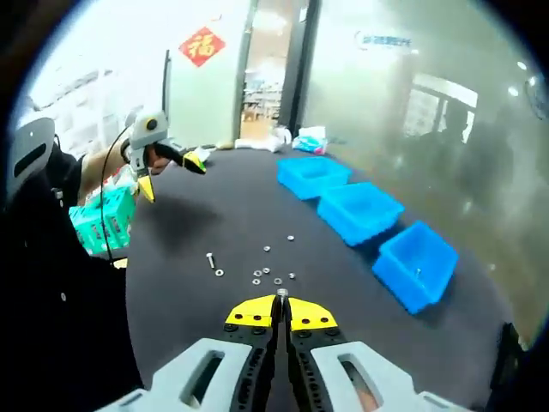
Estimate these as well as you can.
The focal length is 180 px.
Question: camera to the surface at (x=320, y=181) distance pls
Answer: Roughly 38.6cm

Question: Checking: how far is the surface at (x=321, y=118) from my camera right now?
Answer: Roughly 71.3cm

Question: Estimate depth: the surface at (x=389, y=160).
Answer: Roughly 50.2cm

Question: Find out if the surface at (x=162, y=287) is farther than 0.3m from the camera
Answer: No

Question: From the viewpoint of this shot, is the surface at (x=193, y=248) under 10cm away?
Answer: No

